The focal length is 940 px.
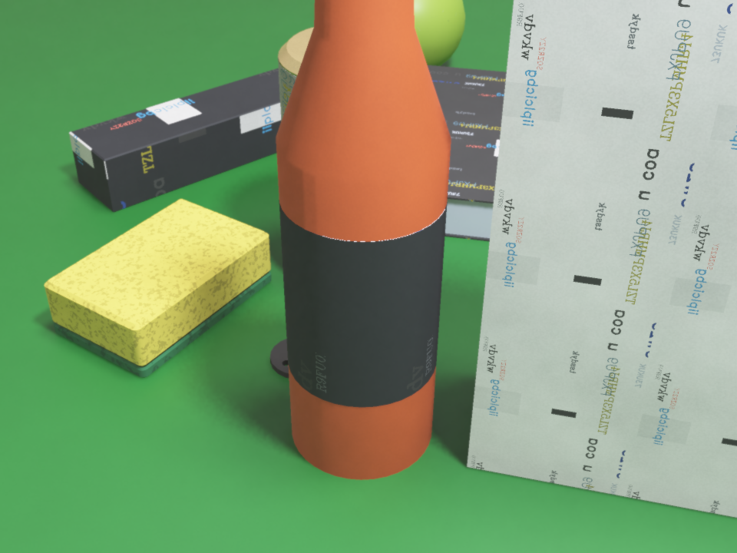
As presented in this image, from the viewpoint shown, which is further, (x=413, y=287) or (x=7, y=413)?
(x=7, y=413)

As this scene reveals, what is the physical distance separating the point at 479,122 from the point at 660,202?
0.297 m

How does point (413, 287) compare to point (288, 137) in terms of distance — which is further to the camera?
point (413, 287)

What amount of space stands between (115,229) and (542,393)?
28.1 centimetres

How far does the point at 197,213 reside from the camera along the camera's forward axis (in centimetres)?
48.3

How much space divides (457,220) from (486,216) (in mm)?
16

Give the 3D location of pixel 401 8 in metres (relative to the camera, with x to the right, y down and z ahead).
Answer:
(0.010, -0.081, 0.284)

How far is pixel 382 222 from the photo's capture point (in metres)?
0.306

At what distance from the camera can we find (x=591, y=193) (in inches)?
11.73

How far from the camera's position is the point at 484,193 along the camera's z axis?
0.512 metres

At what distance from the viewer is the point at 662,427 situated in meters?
0.345

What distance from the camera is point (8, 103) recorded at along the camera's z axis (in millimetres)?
657

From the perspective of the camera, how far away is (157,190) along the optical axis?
0.552 meters

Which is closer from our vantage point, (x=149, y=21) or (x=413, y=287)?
(x=413, y=287)

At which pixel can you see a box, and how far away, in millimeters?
[179, 141], 546 millimeters

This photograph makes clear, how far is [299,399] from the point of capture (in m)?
0.370

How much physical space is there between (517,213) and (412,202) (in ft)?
0.115

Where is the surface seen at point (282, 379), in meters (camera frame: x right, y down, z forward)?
(-0.039, 0.047, 0.426)
